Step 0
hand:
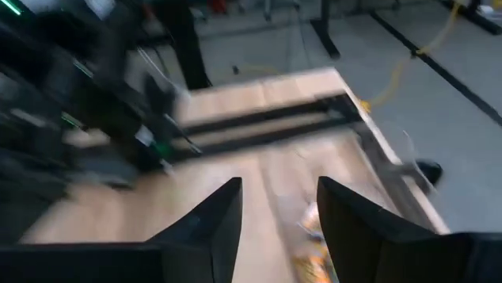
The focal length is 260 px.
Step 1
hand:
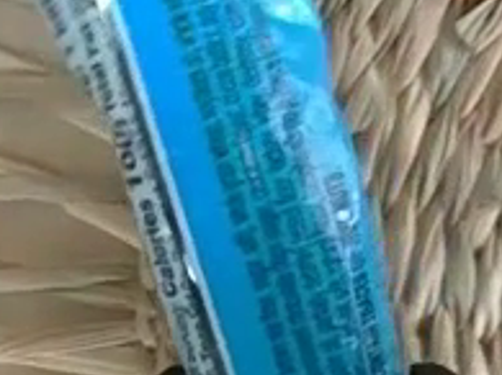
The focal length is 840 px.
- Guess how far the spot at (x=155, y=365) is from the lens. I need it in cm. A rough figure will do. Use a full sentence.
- From the viewpoint of this photo, the spot at (x=155, y=365) is 13 cm away.
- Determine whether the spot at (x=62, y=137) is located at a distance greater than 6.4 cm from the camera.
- Yep
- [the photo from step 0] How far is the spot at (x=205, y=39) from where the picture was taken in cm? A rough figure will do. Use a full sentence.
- The spot at (x=205, y=39) has a depth from the camera of 269 cm.
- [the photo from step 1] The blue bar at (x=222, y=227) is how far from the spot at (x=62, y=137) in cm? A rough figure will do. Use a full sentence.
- From the spot at (x=62, y=137) to the blue bar at (x=222, y=227) it is 4 cm.
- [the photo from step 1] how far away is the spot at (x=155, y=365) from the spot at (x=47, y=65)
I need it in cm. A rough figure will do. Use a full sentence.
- In the real scene, the spot at (x=47, y=65) and the spot at (x=155, y=365) are separated by 5 cm, point to point.
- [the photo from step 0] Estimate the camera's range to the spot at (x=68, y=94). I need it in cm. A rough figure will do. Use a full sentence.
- The camera is separated from the spot at (x=68, y=94) by 26 cm.
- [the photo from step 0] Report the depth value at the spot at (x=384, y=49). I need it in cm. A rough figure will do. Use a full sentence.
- The distance from the camera to the spot at (x=384, y=49) comes out to 218 cm.
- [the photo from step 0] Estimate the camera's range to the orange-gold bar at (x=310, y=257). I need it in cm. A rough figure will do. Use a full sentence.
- From where the picture was taken, the orange-gold bar at (x=310, y=257) is about 31 cm away.
